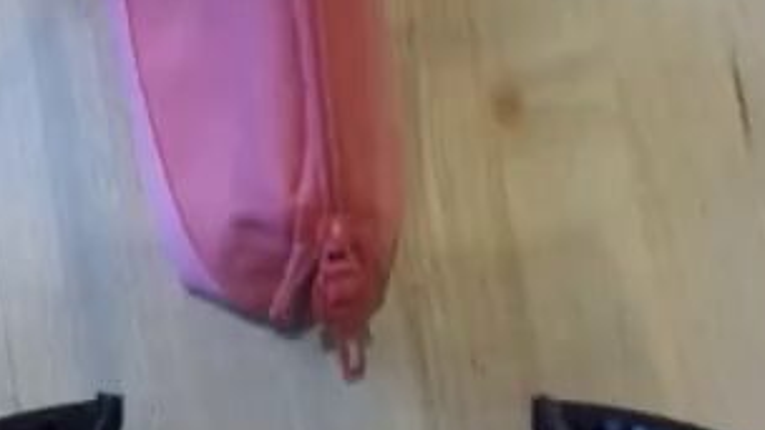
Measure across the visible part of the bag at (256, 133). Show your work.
Physical span ≈ 8.0 cm
Opposite edges: (144, 147), (399, 117)
Apparent span = sqrt((399 - 144)^2 + (147 - 117)^2) = 257 px
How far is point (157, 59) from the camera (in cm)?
28.2
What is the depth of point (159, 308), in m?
0.32
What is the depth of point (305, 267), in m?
0.26
